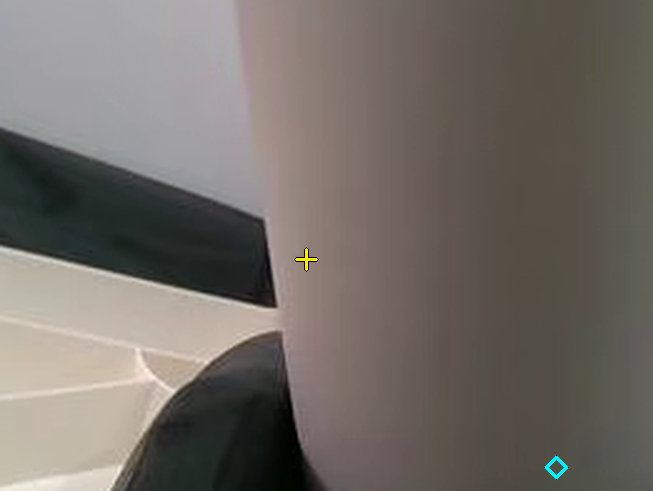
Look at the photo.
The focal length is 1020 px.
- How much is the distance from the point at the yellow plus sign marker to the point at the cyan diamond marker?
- 20 mm
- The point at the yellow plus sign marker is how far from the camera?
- 64 mm
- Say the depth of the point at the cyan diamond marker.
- 62 mm
